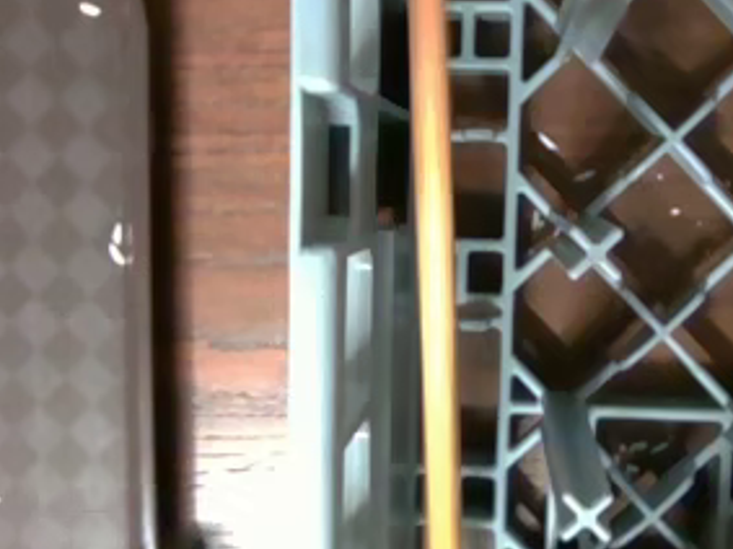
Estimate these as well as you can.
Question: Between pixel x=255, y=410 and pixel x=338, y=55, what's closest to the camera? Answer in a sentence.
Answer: Of pixel x=255, y=410 and pixel x=338, y=55, the lower depth value goes to pixel x=338, y=55.

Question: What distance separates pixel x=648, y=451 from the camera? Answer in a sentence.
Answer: The range from the camera to pixel x=648, y=451 is 0.249 m.

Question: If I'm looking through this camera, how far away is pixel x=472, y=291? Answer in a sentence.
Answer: From where the picture was taken, pixel x=472, y=291 is about 0.252 m away.

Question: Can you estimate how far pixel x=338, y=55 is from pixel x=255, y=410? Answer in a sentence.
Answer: The Euclidean distance from pixel x=255, y=410 to pixel x=338, y=55 measures 0.145 m.

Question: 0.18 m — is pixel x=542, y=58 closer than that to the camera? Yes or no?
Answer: No

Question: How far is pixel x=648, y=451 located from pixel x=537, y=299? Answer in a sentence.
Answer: Pixel x=648, y=451 and pixel x=537, y=299 are 0.058 m apart.

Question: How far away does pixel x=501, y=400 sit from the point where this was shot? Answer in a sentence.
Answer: The range from the camera to pixel x=501, y=400 is 0.246 m.

